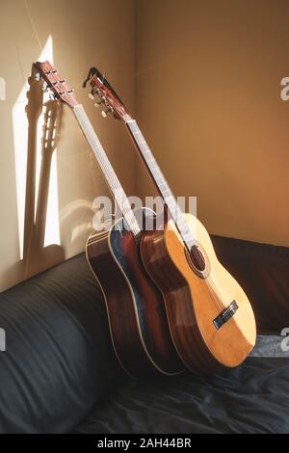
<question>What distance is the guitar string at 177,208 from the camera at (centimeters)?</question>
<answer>Approximately 208.8 centimeters</answer>
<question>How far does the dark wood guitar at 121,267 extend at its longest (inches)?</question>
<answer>Approximately 38.0 inches</answer>
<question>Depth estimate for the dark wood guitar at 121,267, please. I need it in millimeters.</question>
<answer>Approximately 1958 millimeters</answer>
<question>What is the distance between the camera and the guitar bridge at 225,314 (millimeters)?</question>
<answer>Approximately 2029 millimeters</answer>
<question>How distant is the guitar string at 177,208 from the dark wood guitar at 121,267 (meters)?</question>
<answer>Approximately 0.276 meters</answer>
